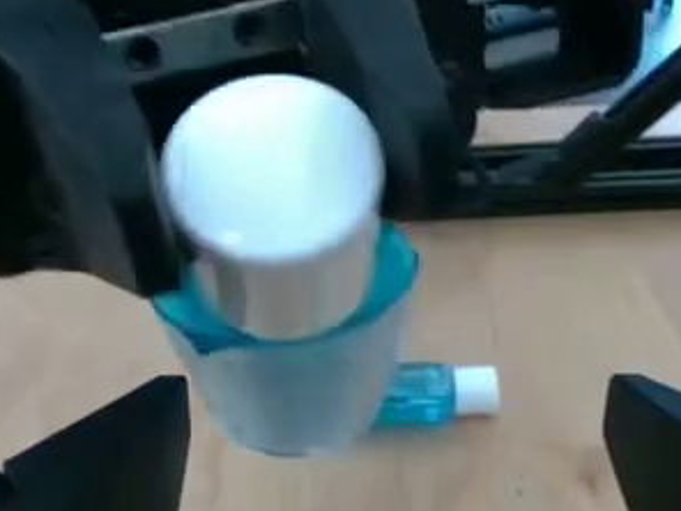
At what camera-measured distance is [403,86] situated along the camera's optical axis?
0.268ft

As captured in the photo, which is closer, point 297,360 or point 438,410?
point 297,360

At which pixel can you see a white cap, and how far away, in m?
(272, 286), 0.075 m

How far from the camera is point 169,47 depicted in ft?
0.433

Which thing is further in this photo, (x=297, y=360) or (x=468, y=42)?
(x=468, y=42)

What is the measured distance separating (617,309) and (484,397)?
115mm

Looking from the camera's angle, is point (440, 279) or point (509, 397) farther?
point (440, 279)

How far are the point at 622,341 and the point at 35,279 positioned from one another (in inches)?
13.88

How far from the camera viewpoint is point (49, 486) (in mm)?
70

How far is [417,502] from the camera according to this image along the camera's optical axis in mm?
313

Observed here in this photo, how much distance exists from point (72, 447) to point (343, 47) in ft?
0.177

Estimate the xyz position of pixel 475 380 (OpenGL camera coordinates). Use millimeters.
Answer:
(62, -59, -348)

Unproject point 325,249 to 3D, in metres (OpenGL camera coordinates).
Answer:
(-0.002, 0.001, -0.073)

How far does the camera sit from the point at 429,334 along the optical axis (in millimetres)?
405

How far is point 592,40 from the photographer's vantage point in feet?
0.531

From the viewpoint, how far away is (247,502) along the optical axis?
317 millimetres

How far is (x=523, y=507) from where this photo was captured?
1.011ft

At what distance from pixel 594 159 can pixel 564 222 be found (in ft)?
0.147
